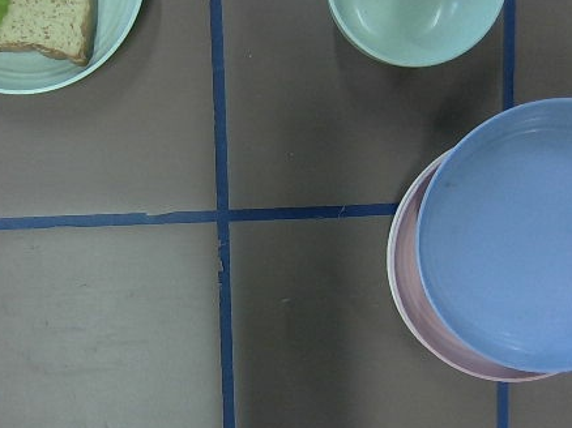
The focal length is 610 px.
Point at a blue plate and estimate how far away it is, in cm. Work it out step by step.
Pixel: (523, 221)
Edges: (523, 105), (523, 368)
Size in the image = 368 - 105 = 263 px
Actual size ≈ 19.8 cm
Distance from the camera = focal length * actual size / size in the image = 610 * 19.8 / 263 = 45.9 cm
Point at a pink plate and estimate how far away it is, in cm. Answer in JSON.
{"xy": [415, 309], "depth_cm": 50.0}
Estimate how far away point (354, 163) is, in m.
0.507
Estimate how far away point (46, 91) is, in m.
0.494
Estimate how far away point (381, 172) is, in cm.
50.8
